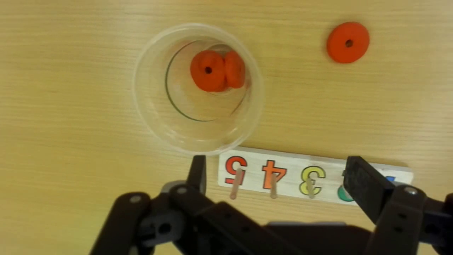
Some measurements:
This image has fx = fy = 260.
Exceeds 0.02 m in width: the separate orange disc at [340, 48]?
Yes
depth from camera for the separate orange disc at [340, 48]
0.245 m
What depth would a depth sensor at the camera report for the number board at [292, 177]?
0.310 m
